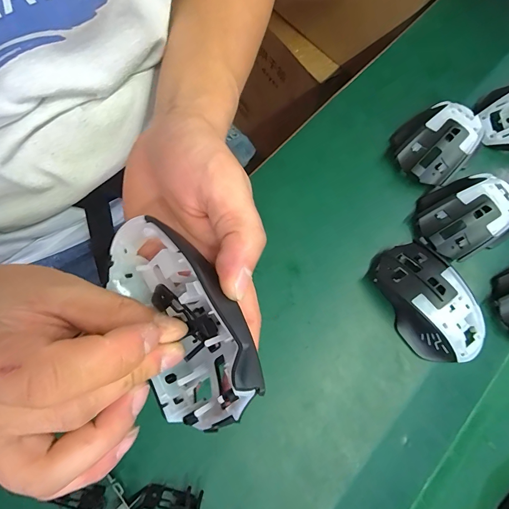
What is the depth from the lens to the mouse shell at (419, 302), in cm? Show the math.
Opposite edges: (398, 245), (462, 363)
Real size parallel to the image plane ≈ 12.1 cm
Size in pixels = √((462 − 398)² + (363 − 245)²) = 134 px
Focal length ≈ 330 px
Depth = focal length × real size / size in pixels = 330 × 12.1 / 134 = 29.8 cm
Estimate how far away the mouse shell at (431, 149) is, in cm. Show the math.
Opposite edges: (402, 171), (470, 109)
Real size parallel to the image plane ≈ 9.7 cm
Size in pixels = √((470 − 402)² + (171 − 109)²) = 92 px
Depth = focal length × real size / size in pixels = 330 × 9.7 / 92 = 34.8 cm
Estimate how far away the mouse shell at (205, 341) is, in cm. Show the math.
Opposite edges: (137, 216), (228, 425)
Real size parallel to the image plane ≈ 12.4 cm
Size in pixels = √((228 − 137)² + (425 − 216)²) = 228 px
Depth = focal length × real size / size in pixels = 330 × 12.4 / 228 = 17.9 cm
